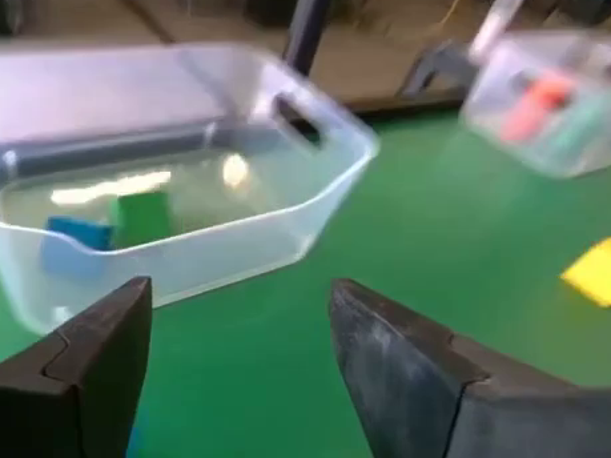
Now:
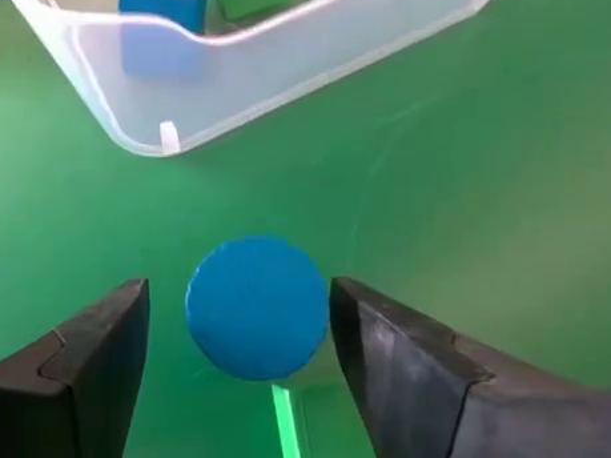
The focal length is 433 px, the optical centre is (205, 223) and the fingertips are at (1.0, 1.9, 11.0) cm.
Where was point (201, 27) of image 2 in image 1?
[105, 247]
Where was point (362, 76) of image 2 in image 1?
[217, 294]
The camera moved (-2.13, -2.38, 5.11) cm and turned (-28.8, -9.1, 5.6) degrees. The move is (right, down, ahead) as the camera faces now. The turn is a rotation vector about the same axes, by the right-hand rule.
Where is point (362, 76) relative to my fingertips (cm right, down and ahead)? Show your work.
In image 1: (217, 294)
Lens distortion: small
With the camera's turn undone = (217, 294) rotated by (28.8, 9.1, -5.6) degrees = (286, 64)
Parallax in x = 286 − 362 = -76 px
Pixels from centre = 286 − 205 = 81 px
Depth = (focal length × move right − pixels from centre × move ahead) ÷ parallax = (433 × (-2.13) − 81 × 5.11) ÷ (-76) = (-922.29 − 413.91) ÷ (-76) = -1336.2 ÷ (-76) = 17.6 cm
Right of the camera = (x − centre x) × depth ÷ focal length = (362 − 205) × 17.6 ÷ 433 = 6.4 cm
Down from the camera = (y − centre y) × depth ÷ focal length = (76 − 223) × 17.6 ÷ 433 = -6.0 cm
Offset = (right, down, depth) − fingertips = (6.4, -6.0, 17.6) − (1.0, 1.9, 11.0) = (5.4, -7.9, 6.6) cm
Would the fingertips close on that exact spot? no
